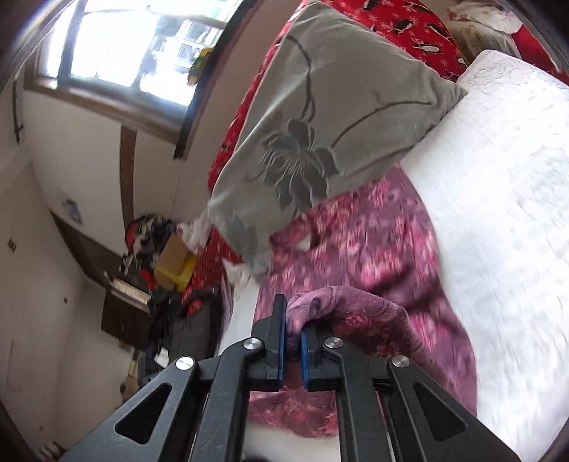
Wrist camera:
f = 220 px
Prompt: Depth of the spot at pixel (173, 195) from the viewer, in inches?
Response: 42.3 in.

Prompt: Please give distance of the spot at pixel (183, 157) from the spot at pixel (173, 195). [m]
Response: 0.281 m.

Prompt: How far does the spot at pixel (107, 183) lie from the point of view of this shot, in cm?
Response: 103.6 cm.

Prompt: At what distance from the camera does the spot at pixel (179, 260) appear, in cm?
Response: 115.5 cm.

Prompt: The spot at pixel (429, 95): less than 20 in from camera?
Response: Yes.

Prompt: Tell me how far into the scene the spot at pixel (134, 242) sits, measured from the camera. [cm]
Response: 108.1 cm.

